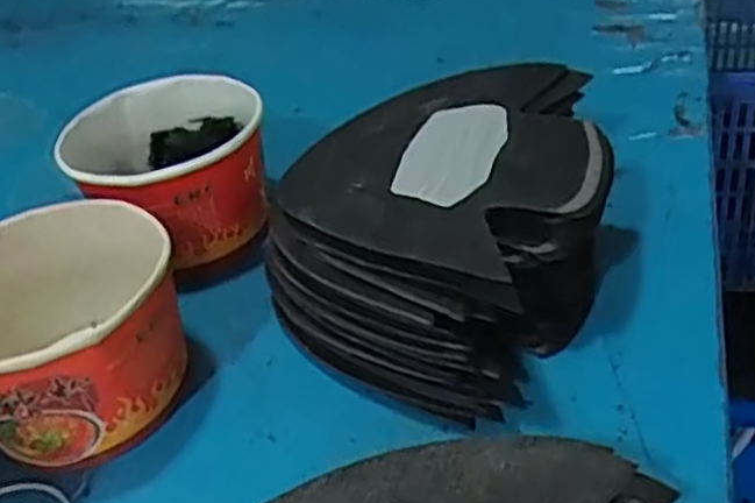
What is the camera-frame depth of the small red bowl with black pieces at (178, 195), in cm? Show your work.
Edge pixels: (54, 160), (263, 160)
Real span across the line of sight ≈ 13.2 cm
Span in pixels = 263 - 54 = 209 px
Focal length ≈ 820 px
Distance from the camera = focal length × real span / span in pixels = 820 × 13.2 / 209 = 51.8 cm
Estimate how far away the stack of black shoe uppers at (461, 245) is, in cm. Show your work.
Edge pixels: (468, 71), (468, 426)
Real span across the line of sight ≈ 19.9 cm
Span in pixels = 426 - 71 = 355 px
Distance from the camera = focal length × real span / span in pixels = 820 × 19.9 / 355 = 46.0 cm
